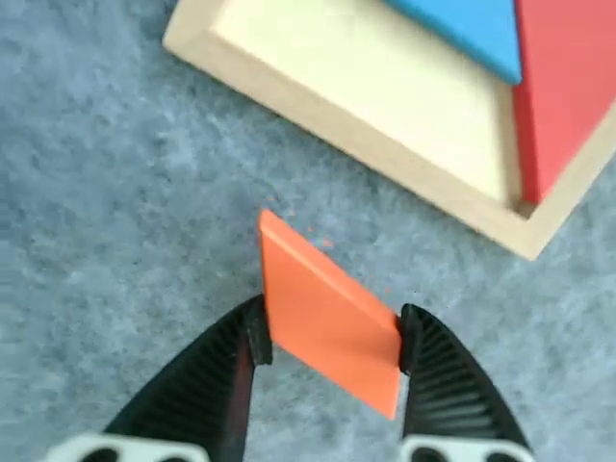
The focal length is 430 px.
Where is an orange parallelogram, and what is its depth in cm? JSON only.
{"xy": [328, 321], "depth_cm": 11.7}
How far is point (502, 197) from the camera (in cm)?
12.8
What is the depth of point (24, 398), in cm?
14.4
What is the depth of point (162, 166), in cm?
12.3
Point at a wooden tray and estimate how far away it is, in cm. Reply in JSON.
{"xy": [349, 69], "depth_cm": 11.6}
